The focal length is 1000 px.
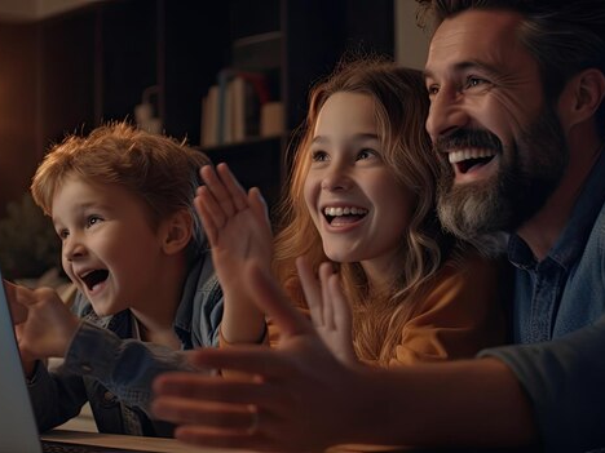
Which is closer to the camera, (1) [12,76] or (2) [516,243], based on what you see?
(2) [516,243]

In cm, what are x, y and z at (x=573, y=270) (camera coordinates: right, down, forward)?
(30, 5, 112)

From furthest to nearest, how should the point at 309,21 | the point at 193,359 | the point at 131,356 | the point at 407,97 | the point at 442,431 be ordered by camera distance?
the point at 309,21, the point at 407,97, the point at 131,356, the point at 442,431, the point at 193,359

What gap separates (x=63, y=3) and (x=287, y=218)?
4.17 metres

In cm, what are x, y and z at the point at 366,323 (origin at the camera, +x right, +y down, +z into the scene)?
(9, 13, 137)

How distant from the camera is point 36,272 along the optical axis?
4.78m

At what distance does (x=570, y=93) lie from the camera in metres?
1.20

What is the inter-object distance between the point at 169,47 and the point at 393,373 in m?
4.18

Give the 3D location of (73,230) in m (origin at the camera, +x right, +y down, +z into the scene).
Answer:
(-0.35, 0.01, 1.53)

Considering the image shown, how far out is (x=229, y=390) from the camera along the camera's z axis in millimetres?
575

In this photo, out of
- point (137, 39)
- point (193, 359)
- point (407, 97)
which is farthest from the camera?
point (137, 39)

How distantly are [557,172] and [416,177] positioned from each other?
25 cm

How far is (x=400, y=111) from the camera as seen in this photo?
142 cm

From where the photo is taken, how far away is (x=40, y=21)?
5473 millimetres

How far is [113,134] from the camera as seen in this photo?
171cm

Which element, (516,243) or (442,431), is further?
(516,243)

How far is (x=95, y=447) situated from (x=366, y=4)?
10.7ft

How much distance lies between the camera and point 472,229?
47.7 inches

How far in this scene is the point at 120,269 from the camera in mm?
1510

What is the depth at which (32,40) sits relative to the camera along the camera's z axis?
560 centimetres

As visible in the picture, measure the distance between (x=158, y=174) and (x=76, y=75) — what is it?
3916 mm

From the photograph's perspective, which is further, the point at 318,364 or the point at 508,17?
the point at 508,17

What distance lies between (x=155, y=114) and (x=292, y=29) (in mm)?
1073
